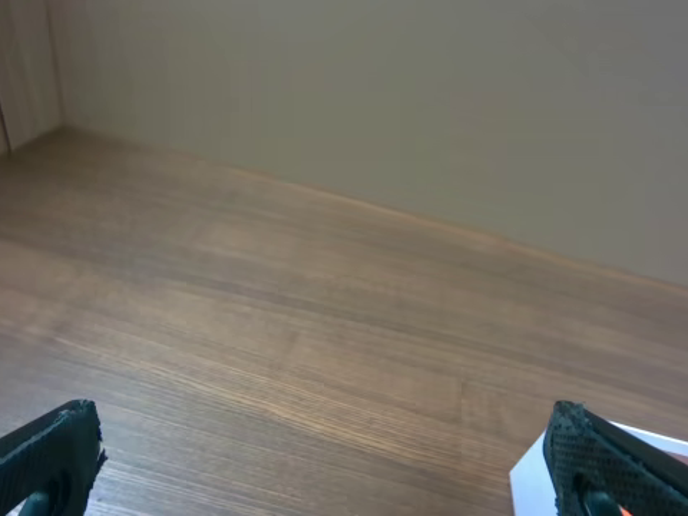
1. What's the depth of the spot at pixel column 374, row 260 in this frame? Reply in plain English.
It's roughly 22.8 in from the lens.
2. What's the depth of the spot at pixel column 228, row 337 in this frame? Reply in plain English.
It's roughly 17.2 in from the lens.
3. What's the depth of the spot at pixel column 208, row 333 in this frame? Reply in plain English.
It's roughly 17.2 in from the lens.
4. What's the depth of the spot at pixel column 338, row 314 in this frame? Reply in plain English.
It's roughly 19.3 in from the lens.
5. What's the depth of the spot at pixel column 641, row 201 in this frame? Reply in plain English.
It's roughly 23.7 in from the lens.
